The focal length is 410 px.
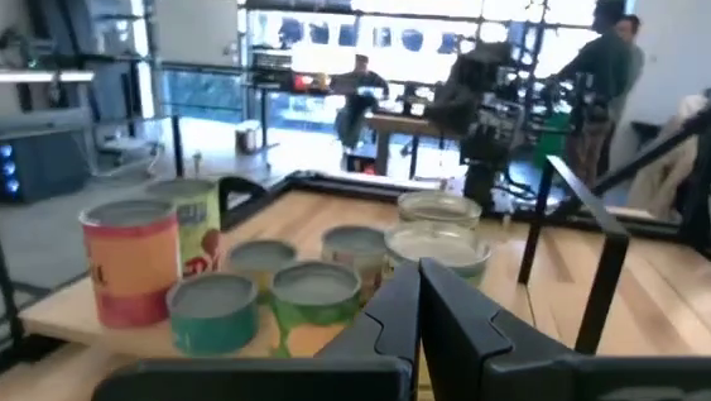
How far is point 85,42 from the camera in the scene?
3576 millimetres

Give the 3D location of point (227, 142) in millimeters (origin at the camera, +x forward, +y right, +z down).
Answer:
(4113, -1251, -571)

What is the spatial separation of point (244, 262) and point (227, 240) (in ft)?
0.469

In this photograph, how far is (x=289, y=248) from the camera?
393 mm

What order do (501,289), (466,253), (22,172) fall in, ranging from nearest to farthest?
(466,253) < (501,289) < (22,172)

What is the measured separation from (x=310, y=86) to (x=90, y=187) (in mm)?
2009

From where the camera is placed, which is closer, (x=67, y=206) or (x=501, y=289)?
(x=501, y=289)

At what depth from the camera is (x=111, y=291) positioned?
311 mm

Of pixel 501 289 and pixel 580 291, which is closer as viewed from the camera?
pixel 501 289

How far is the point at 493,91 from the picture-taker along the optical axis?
1.863 feet

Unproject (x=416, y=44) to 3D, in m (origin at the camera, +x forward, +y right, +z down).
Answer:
(3.742, 0.560, -1.424)

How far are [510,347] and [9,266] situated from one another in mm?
2698

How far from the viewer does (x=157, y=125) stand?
12.651 feet

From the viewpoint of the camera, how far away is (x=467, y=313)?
72 mm

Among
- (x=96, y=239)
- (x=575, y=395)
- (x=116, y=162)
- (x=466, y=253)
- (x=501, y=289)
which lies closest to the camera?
(x=575, y=395)

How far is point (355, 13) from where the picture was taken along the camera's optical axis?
373.0cm

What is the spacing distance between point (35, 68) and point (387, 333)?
12.791 feet

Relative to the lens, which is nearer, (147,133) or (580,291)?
(580,291)

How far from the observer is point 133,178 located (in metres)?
3.484

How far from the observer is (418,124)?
199.5cm

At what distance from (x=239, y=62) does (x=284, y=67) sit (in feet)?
1.477

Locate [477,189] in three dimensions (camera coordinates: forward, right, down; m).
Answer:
(0.710, 0.216, -0.020)

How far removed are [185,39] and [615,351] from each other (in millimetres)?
4469
